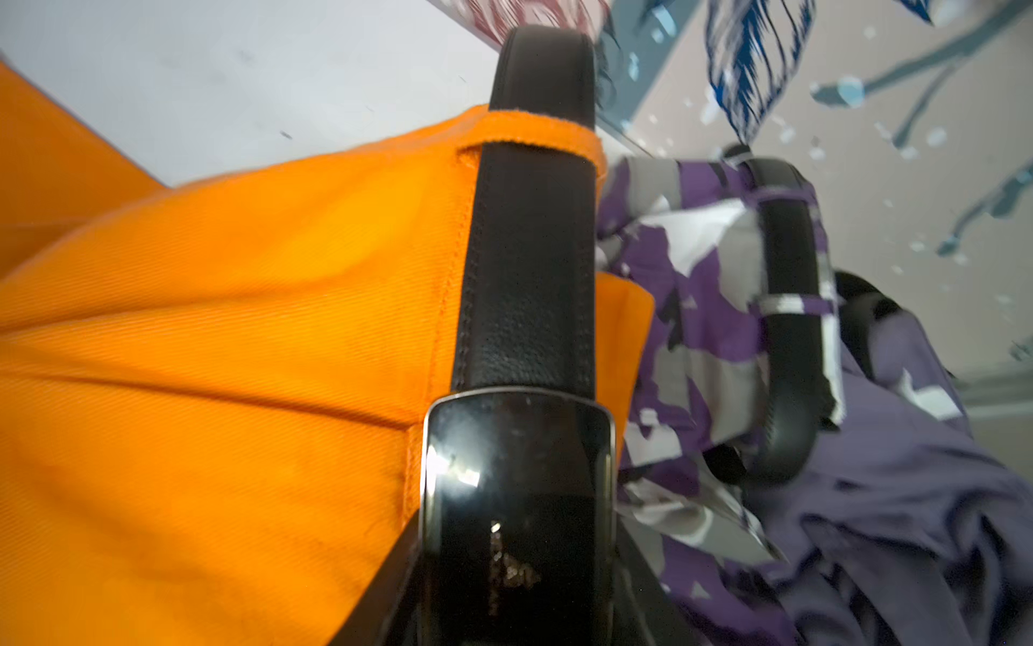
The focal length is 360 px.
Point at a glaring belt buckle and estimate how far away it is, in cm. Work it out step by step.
Location: (500, 514)
Opposite edges: (420, 516), (614, 516)
Span in the image = 614 - 420 = 194 px
True span ≈ 3.9 cm
Distance = focal length × true span / span in the image = 360 × 3.9 / 194 = 7.2 cm
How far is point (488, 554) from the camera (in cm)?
7.1
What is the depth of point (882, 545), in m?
0.299
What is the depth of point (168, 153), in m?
0.318
